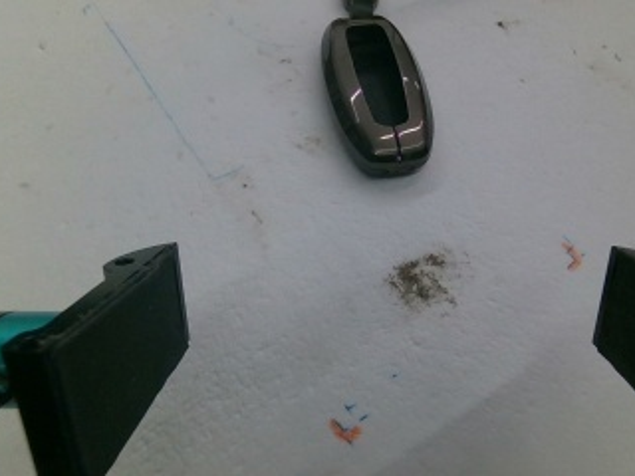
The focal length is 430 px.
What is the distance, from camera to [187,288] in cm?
14.9

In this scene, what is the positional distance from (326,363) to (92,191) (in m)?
0.11

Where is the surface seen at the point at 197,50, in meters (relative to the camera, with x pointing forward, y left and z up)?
(0.217, 0.059, 0.093)

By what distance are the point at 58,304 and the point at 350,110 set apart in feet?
0.41

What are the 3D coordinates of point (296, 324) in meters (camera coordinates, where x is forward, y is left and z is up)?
(0.141, 0.006, -0.028)

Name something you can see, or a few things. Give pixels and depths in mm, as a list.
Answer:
- car key fob (378, 94): 172 mm

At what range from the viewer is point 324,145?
18.0 centimetres

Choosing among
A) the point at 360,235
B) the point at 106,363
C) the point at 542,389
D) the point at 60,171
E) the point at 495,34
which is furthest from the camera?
the point at 495,34

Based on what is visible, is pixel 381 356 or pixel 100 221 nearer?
pixel 381 356

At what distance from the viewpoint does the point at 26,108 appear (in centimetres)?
20.0

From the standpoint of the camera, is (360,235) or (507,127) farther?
(507,127)

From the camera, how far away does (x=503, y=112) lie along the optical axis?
18.6cm

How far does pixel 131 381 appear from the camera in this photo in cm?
7.5

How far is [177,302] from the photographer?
0.309 feet

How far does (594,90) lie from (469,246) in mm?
111

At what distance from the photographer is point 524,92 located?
0.19m

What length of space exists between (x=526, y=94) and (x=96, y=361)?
0.20 metres

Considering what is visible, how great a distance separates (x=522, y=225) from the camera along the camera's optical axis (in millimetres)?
156
